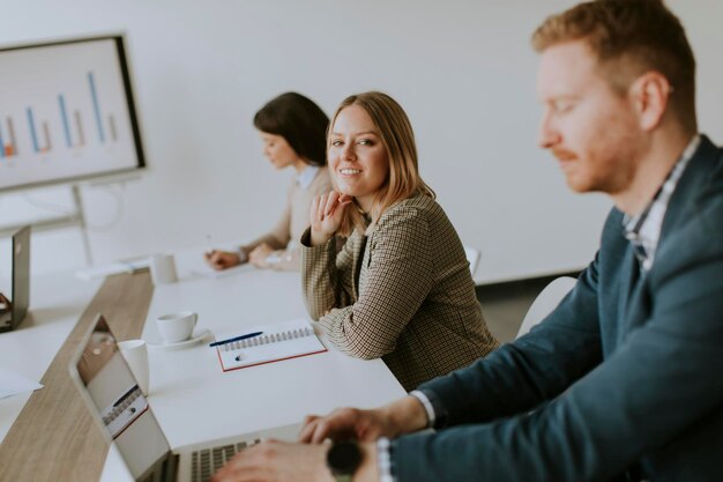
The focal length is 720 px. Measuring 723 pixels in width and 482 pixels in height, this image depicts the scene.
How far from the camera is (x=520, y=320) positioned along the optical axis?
153 inches

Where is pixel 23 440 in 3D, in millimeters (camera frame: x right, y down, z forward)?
(-616, 364, 1316)

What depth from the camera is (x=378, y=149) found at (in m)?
1.89

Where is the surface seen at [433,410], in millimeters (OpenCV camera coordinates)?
(112, 264, 1125)

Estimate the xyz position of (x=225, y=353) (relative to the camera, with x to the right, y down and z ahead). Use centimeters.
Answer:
(-31, 26, 167)

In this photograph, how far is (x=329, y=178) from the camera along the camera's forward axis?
2900 millimetres

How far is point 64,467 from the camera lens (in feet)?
3.90

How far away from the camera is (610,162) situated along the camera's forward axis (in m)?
0.93

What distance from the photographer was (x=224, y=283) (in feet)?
8.22

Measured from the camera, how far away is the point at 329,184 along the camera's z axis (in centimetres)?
288

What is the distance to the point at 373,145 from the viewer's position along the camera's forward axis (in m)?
1.90

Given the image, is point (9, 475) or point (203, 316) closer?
point (9, 475)

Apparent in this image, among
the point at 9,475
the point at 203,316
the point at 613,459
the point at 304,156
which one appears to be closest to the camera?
the point at 613,459

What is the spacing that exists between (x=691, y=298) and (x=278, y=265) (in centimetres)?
195

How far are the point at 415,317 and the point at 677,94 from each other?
95cm

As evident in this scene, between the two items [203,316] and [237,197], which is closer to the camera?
[203,316]

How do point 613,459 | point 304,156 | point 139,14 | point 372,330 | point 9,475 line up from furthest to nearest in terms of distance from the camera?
point 139,14
point 304,156
point 372,330
point 9,475
point 613,459

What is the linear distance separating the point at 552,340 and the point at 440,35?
3166mm

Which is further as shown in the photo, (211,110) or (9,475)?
(211,110)

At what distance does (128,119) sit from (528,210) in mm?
2323

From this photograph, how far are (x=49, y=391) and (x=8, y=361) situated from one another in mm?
359

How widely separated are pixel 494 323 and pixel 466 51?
5.07 ft

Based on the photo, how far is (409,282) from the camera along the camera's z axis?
162 centimetres
